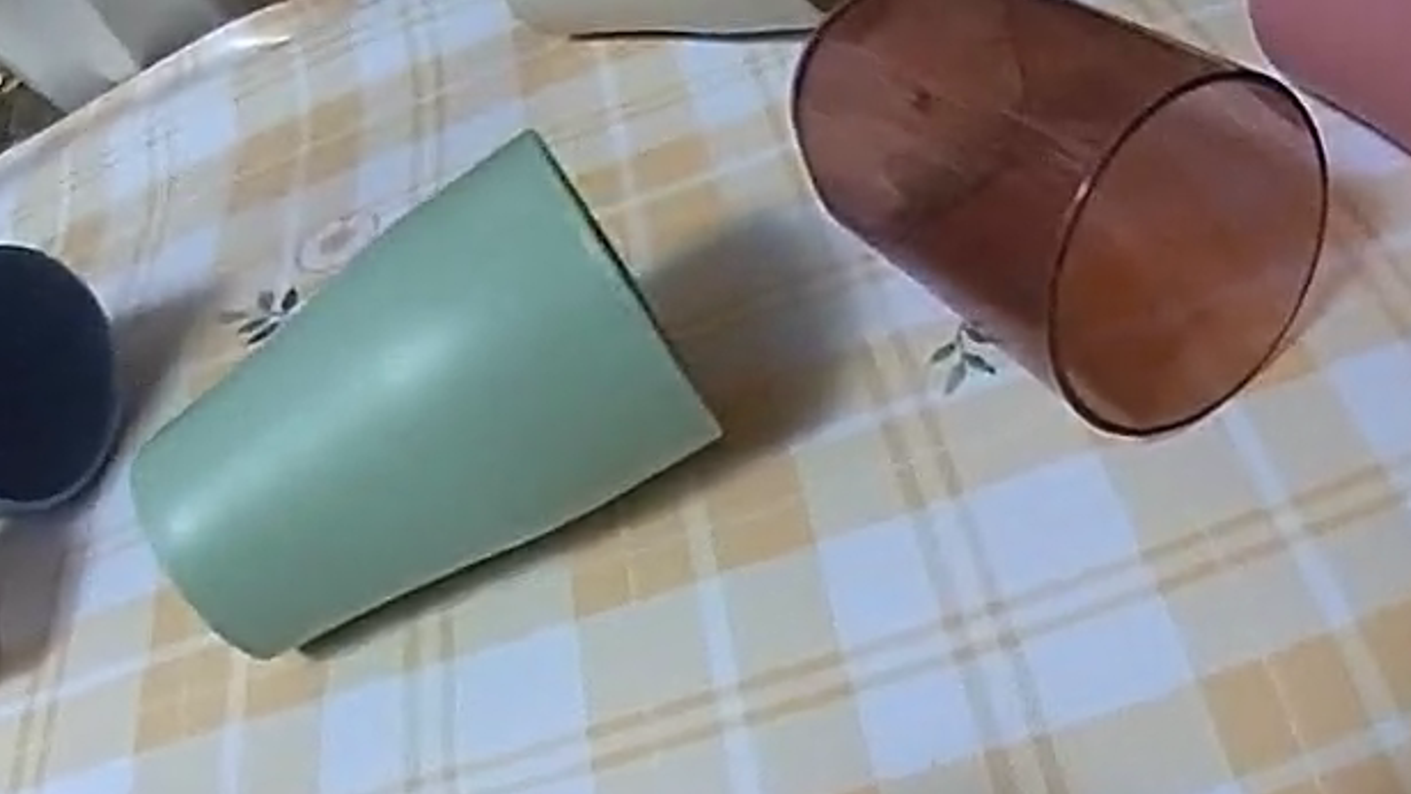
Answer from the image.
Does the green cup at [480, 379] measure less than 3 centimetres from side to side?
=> No.
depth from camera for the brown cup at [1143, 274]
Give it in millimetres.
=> 241 millimetres.
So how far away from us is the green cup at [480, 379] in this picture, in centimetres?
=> 25.3 centimetres.
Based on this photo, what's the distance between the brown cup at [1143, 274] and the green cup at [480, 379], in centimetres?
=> 12.4 centimetres.
